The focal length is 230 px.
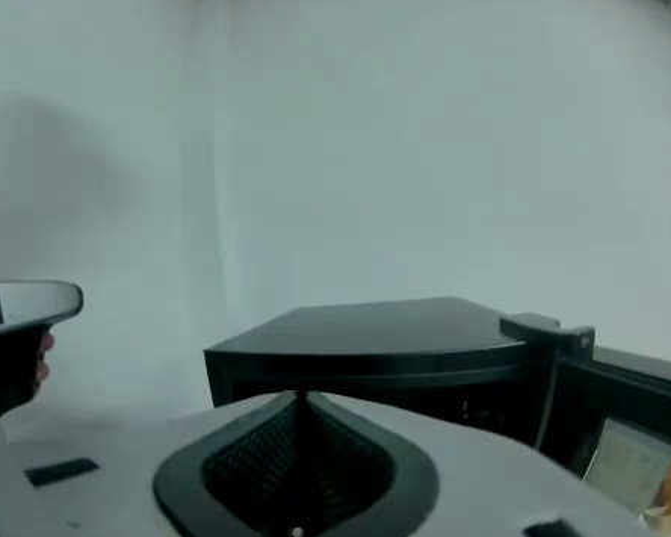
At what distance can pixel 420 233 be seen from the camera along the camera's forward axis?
52.4cm

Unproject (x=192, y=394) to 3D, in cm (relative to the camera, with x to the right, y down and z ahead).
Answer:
(-38.6, 34.7, 49.9)

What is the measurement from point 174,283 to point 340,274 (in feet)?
1.446

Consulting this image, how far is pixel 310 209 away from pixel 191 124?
56.0 centimetres

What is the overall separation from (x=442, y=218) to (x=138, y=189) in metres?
0.743

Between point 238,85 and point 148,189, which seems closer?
point 148,189

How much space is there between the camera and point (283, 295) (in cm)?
57.4

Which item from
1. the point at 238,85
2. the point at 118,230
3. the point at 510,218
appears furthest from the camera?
the point at 238,85

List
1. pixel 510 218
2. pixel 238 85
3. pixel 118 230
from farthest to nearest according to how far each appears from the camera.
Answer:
pixel 238 85, pixel 510 218, pixel 118 230

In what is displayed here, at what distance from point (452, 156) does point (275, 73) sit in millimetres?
635

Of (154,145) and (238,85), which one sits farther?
(238,85)

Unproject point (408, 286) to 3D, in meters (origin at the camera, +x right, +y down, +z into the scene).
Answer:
(0.169, 0.040, 0.521)

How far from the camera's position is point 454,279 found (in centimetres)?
50.2

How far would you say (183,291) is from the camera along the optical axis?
0.541 meters

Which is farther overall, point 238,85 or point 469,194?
point 238,85

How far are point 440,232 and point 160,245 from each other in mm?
691

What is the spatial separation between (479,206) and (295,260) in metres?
0.467

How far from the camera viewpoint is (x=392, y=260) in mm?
533

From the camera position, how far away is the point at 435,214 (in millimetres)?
520

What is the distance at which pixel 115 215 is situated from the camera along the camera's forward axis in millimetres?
368

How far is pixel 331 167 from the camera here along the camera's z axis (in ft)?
1.897

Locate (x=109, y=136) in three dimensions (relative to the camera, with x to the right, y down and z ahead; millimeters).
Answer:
(-520, -331, 347)

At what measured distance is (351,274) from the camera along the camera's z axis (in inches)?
21.58
